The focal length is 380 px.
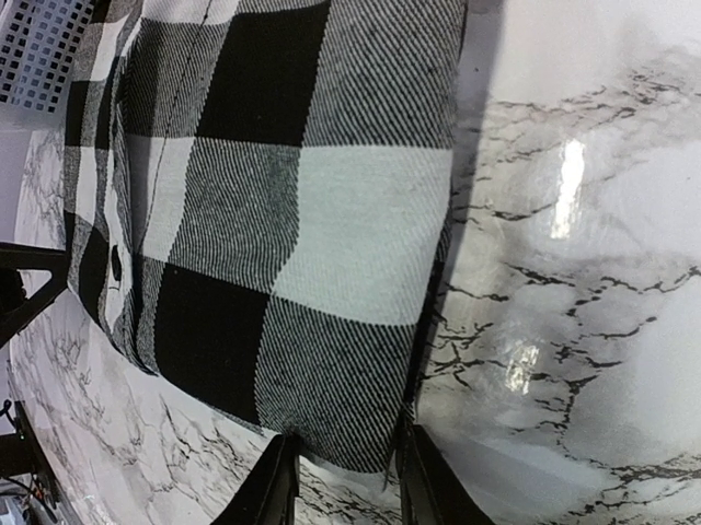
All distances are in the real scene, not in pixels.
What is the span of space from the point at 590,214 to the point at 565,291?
19 mm

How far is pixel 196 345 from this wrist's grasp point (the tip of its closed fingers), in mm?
55

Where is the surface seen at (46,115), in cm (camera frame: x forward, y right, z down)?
(26.9, -28.5, -14.0)

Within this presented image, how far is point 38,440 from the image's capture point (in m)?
0.351

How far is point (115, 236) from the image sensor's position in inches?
5.37

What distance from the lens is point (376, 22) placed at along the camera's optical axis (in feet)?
0.232

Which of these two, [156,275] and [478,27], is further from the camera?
[156,275]

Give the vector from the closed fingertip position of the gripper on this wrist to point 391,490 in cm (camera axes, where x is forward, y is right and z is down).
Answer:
(0.4, 1.4, 1.7)

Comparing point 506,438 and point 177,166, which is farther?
point 177,166

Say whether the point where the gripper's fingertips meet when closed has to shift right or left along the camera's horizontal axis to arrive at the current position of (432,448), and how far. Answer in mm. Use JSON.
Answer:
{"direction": "right", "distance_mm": 20}

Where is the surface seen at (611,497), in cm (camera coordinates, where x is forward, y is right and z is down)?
(6.4, 6.8, 6.0)

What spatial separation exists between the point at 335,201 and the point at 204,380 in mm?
70

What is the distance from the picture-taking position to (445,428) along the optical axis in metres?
0.091

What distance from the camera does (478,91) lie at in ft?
0.298

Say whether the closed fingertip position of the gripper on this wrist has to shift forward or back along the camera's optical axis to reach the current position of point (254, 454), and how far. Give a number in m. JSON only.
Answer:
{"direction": "forward", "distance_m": 0.033}

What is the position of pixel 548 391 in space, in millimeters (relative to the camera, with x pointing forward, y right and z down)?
(78, 50, 32)

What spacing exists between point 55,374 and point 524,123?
395 millimetres

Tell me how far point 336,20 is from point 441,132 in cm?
3.8

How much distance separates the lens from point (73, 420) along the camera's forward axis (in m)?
0.246

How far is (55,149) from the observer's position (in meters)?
0.312

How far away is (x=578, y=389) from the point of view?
74mm

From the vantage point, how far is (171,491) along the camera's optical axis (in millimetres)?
160

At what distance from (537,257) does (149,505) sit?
0.239m

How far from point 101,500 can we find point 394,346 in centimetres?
30.8

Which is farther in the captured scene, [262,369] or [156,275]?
[156,275]
